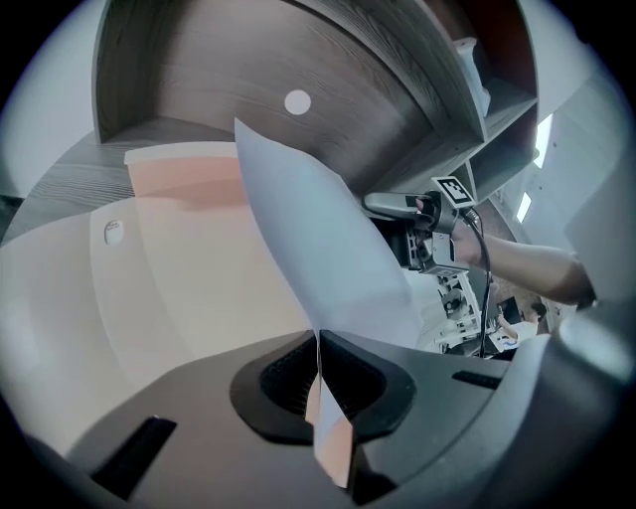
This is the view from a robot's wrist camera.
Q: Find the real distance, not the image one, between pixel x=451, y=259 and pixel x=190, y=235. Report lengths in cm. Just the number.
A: 32.2
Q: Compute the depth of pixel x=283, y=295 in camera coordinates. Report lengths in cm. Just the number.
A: 15.5
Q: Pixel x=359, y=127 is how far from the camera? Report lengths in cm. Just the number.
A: 27.2
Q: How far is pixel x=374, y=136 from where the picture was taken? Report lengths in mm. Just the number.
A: 292
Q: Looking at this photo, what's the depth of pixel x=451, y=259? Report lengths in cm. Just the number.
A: 17.3
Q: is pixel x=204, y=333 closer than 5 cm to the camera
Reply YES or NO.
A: NO
